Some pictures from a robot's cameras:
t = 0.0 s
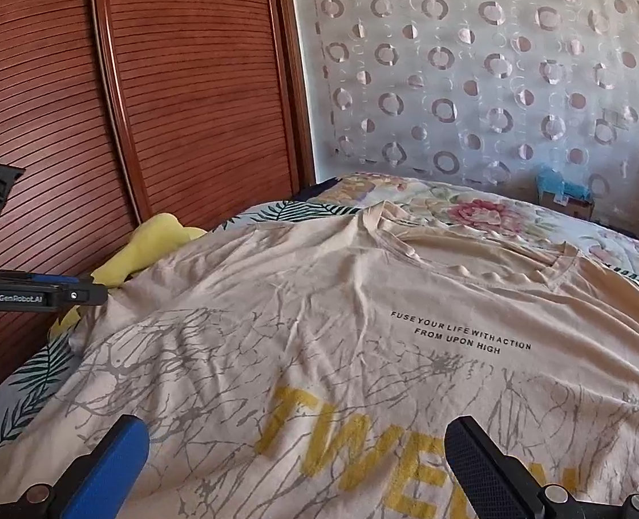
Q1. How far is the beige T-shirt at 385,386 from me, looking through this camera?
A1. 232 millimeters

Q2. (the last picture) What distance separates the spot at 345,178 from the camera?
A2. 1486 millimeters

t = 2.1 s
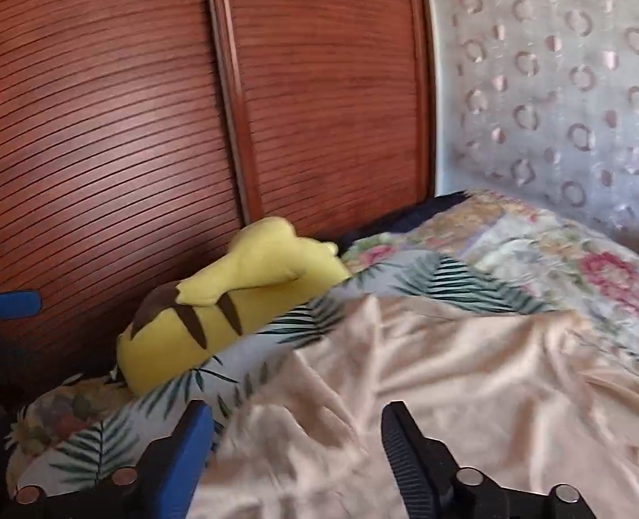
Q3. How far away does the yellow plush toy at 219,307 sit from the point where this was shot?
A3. 480 millimeters

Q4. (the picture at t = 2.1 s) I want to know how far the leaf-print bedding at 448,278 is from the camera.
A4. 347 millimeters

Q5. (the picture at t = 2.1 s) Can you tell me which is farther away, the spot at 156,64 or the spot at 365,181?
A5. the spot at 365,181

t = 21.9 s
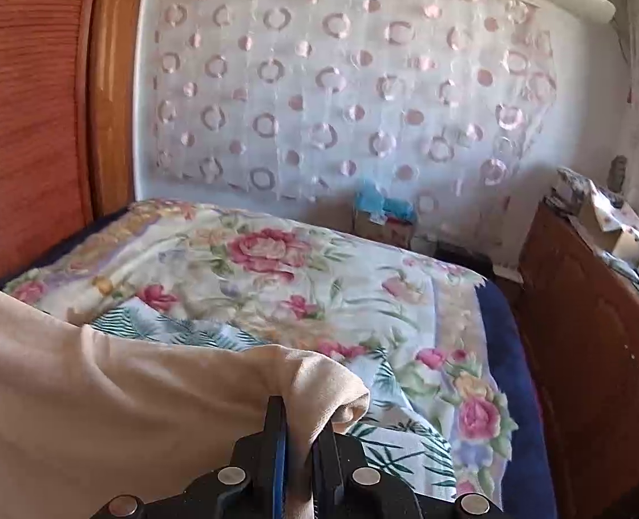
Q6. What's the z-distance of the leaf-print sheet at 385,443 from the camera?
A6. 273 millimeters

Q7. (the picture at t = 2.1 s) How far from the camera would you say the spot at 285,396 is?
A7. 227 millimeters

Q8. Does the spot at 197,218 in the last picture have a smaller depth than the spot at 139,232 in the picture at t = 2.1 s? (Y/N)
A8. N

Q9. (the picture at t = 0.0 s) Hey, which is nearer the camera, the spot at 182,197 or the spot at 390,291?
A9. the spot at 390,291

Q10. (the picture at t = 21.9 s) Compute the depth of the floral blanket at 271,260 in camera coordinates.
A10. 1083 millimeters

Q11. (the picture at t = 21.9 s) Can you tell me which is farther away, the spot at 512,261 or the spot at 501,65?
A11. the spot at 512,261

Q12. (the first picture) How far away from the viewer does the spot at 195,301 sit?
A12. 343 millimeters

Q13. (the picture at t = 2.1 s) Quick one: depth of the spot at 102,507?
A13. 54 millimeters

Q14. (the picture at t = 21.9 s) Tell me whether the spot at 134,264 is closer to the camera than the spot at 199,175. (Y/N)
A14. Y

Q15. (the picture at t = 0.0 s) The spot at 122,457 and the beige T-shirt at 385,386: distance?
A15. 190 millimeters

